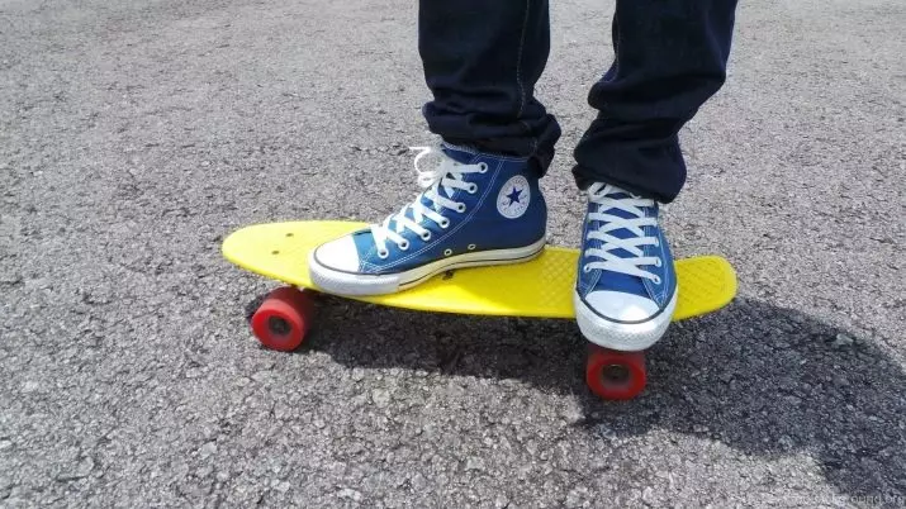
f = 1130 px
- The white rubber toe cap seen at (x=621, y=305) closer than 71 cm to the lens? (yes/no)
- No.
- The yellow skateboard closer than 80 cm to the lens? (yes/no)
- No.
- The spot at (x=138, y=305) closer than 200 cm to the lens? (yes/no)
- Yes.
- The spot at (x=871, y=312) closer than 90 cm to the lens? (yes/no)
- No.
- The blue high-top sneaker seen at (x=441, y=226) closer than 200 cm to the lens? (yes/no)
- Yes.
- The white rubber sole seen at (x=412, y=275) closer than 61 cm to the lens? (yes/no)
- No.
- Find the depth of the spot at (x=777, y=371). Use centimeters.
- 127 cm.
